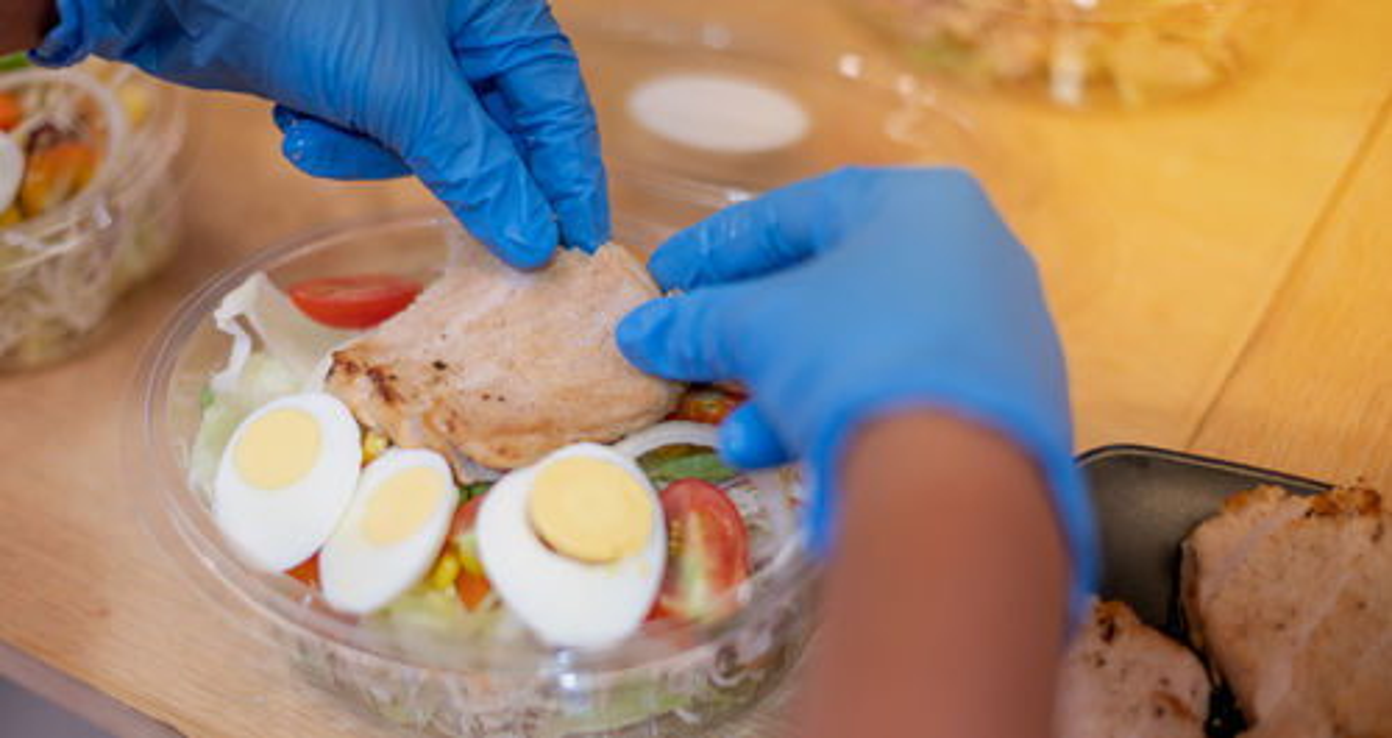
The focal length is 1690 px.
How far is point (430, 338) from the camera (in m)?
0.478
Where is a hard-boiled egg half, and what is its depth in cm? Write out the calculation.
Position in the image: (574, 544)
Edge pixels: (555, 452), (597, 644)
Size in the image = sqrt((597 - 555)^2 + (644 - 452)^2) = 197 px
Real size: about 4.8 cm
Distance from the camera = focal length * real size / size in the image = 1690 * 4.8 / 197 = 41.2 cm
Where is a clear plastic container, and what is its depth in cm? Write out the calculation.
Position in the image: (430, 661)
Edge pixels: (140, 377), (725, 717)
Size in the image = sqrt((725 - 140)^2 + (717 - 377)^2) = 677 px
Real size: about 17.1 cm
Distance from the camera = focal length * real size / size in the image = 1690 * 17.1 / 677 = 42.7 cm
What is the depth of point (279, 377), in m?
0.493
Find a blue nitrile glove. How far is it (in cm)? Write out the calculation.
Position in the image: (864, 327)
Edge pixels: (652, 265), (1064, 388)
Size in the image = sqrt((1064 - 652)^2 + (388 - 265)^2) = 430 px
Real size: about 9.7 cm
Distance from the camera = focal length * real size / size in the image = 1690 * 9.7 / 430 = 38.1 cm
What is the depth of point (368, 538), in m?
0.431
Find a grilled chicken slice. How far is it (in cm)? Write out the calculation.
Position in the image: (508, 363)
Edge pixels: (329, 391), (658, 293)
Size in the image = sqrt((658 - 329)^2 + (391 - 293)^2) = 343 px
Real size: about 9.5 cm
Distance from the camera = focal length * real size / size in the image = 1690 * 9.5 / 343 = 46.8 cm
